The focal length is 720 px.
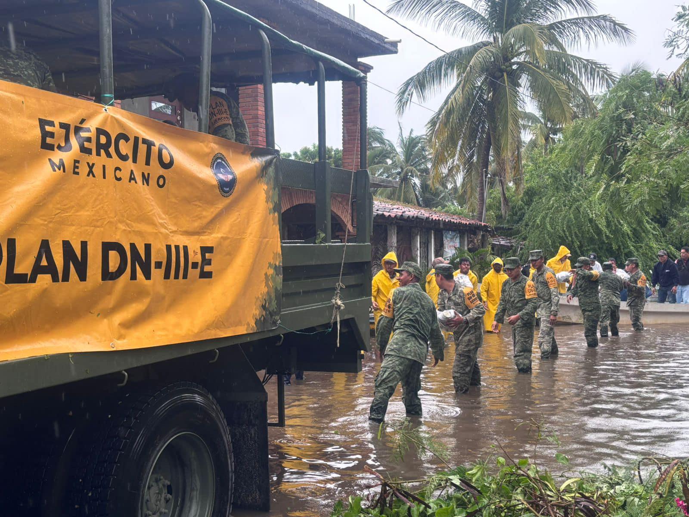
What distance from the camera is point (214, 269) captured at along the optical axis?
12.2ft

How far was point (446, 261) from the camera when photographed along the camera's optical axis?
19016mm

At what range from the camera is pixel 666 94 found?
42.7 ft

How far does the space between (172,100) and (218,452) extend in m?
3.26

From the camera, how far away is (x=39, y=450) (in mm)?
3271

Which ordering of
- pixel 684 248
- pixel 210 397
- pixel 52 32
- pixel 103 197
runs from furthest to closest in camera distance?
pixel 684 248 > pixel 52 32 > pixel 210 397 > pixel 103 197

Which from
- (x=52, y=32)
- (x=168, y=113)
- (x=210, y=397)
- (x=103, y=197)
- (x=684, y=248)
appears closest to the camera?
(x=103, y=197)

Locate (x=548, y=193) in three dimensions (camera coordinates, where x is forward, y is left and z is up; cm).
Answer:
(2723, -768, 244)

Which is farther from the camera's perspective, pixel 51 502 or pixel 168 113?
pixel 168 113

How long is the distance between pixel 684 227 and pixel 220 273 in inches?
867

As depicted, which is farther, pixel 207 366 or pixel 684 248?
pixel 684 248

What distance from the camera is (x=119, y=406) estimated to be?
3396 mm

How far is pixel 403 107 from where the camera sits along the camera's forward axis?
79.8ft

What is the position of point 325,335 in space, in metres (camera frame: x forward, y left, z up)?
(5.64, 0.15, -0.60)

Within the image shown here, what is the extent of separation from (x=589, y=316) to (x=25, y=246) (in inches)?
538

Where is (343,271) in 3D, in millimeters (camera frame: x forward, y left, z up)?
(5324, 8, -93)

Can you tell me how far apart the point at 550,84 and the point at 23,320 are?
69.9 ft

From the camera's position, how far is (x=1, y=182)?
8.17ft

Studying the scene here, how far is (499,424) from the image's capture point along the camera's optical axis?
304 inches

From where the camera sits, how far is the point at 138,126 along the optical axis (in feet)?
10.5

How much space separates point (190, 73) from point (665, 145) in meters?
9.17

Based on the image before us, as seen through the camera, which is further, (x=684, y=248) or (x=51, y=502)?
(x=684, y=248)

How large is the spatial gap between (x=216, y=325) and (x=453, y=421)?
15.9 ft
